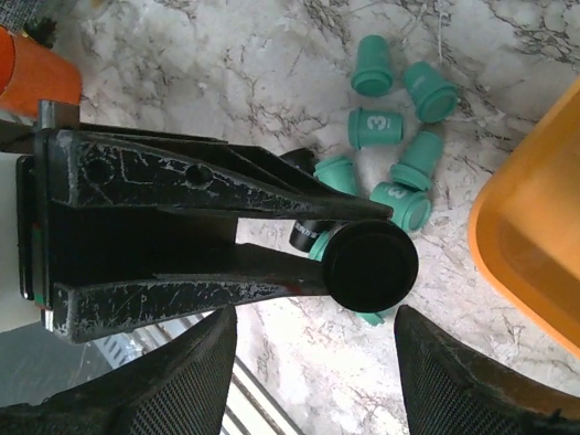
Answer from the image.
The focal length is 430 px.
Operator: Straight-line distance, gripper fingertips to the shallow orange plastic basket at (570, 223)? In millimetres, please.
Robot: 262 millimetres
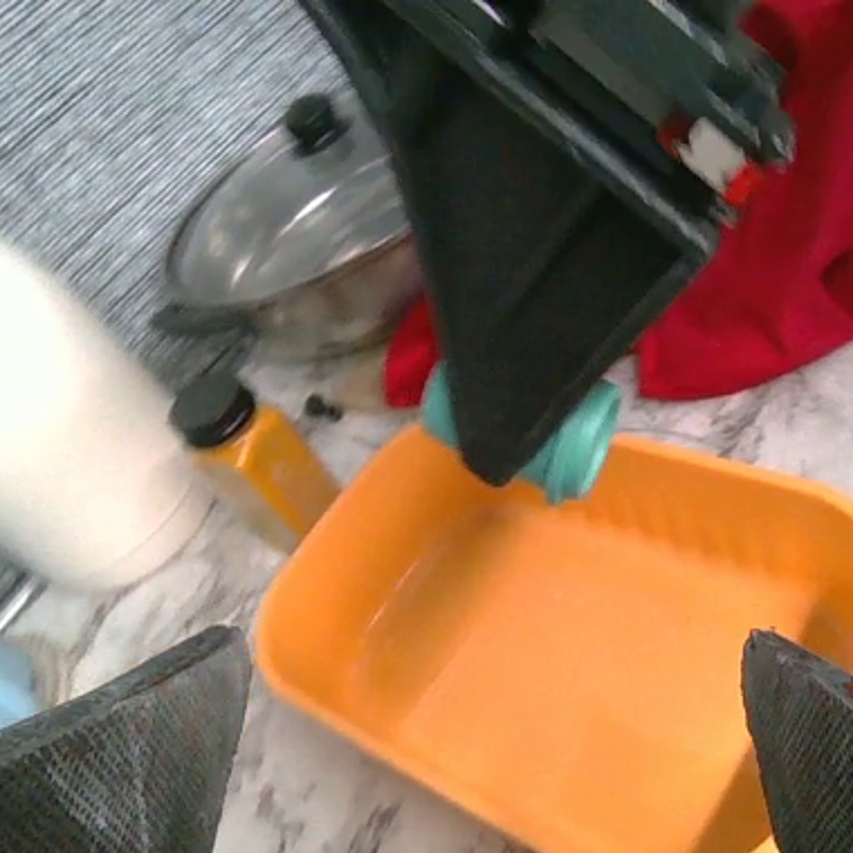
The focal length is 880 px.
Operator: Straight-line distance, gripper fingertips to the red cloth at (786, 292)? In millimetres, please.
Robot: 334 millimetres
